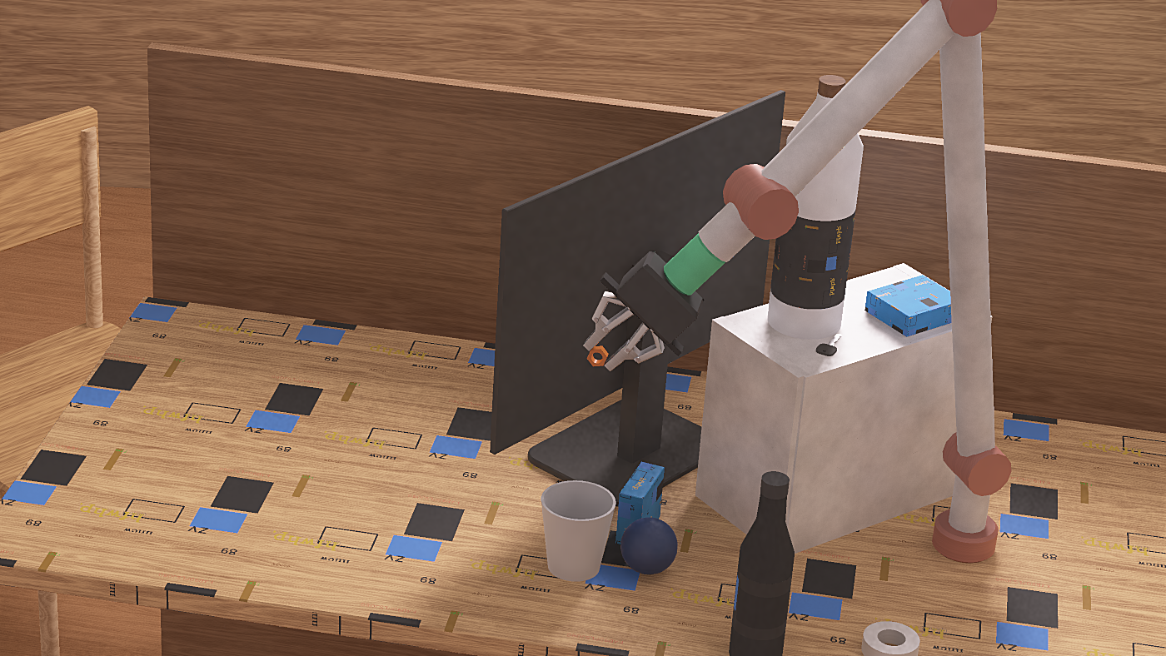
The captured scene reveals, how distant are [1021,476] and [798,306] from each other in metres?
0.448

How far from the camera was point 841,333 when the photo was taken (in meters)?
2.959

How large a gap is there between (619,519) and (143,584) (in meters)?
0.559

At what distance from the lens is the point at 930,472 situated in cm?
307.4

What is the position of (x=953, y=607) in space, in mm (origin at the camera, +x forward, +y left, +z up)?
(2906, -430, -324)

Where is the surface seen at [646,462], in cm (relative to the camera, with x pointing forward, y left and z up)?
(312.9, -8.0, -16.8)

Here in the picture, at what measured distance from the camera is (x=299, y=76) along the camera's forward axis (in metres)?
3.337

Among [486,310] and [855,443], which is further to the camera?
[486,310]

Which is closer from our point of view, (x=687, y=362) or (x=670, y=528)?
(x=670, y=528)

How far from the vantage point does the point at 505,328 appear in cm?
286.1

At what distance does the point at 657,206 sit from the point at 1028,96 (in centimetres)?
285.4

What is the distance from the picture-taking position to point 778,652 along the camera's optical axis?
9.106 ft

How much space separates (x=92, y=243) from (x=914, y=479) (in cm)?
164.4

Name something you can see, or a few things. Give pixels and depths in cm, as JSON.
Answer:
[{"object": "key", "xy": [829, 346], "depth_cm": 292.2}, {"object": "nut", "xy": [596, 362], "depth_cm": 268.5}]

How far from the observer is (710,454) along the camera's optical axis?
3.038 meters

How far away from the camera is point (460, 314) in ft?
11.370

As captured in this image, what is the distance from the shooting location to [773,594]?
8.950ft
